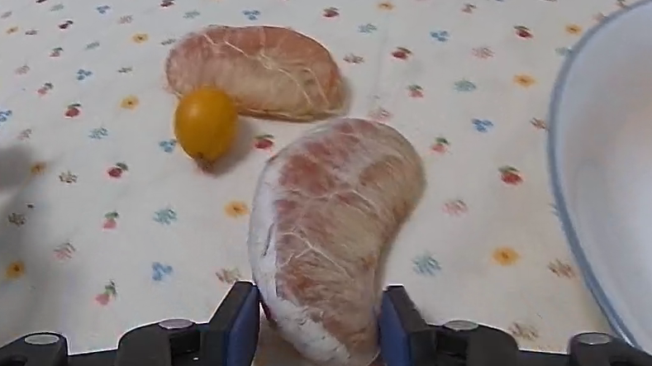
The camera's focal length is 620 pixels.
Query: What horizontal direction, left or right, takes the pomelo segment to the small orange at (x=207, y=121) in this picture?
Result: left
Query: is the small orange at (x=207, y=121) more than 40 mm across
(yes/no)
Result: no
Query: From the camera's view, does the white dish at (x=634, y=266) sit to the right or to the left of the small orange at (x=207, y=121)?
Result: right
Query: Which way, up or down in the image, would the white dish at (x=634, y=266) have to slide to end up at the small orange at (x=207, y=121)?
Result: up
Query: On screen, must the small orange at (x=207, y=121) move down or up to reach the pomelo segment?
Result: down
